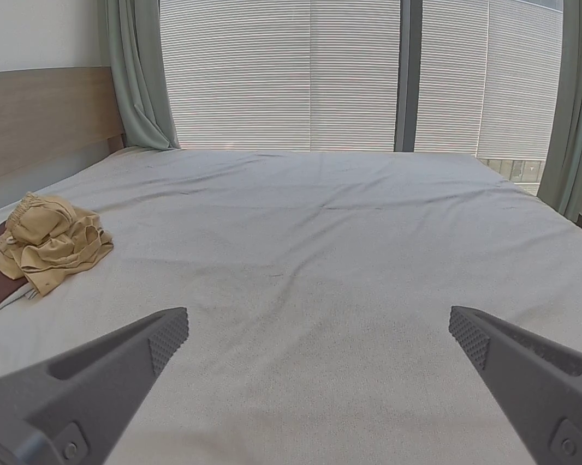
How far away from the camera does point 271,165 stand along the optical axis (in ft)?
3.907

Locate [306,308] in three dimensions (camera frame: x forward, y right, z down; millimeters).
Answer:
(482, 25, 129)

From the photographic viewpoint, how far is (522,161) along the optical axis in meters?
1.312

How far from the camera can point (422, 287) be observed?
50.0 cm

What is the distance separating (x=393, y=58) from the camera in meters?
1.252

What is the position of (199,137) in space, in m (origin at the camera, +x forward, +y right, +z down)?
(1.541, -0.539, -0.531)

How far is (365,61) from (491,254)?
1201mm

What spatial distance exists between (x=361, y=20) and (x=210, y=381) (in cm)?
158.9

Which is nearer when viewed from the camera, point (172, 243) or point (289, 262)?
point (289, 262)

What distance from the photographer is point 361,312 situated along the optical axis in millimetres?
465

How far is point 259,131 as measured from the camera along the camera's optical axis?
4.950ft

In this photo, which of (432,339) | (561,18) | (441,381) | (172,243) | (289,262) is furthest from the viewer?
(561,18)

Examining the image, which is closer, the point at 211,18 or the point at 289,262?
the point at 289,262

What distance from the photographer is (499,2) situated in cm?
91.6

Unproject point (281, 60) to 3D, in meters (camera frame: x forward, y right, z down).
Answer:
(1.311, -0.062, -0.897)

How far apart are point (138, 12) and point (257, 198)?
1.209 m

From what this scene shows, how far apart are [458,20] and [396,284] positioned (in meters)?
1.403

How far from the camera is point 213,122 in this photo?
1.497 metres

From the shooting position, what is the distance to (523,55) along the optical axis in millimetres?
1022

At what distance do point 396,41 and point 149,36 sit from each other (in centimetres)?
131.8

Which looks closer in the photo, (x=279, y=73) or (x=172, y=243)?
(x=172, y=243)

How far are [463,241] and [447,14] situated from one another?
1.224m

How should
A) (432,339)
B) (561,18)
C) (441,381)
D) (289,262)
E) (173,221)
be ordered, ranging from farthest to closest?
(561,18), (173,221), (289,262), (432,339), (441,381)
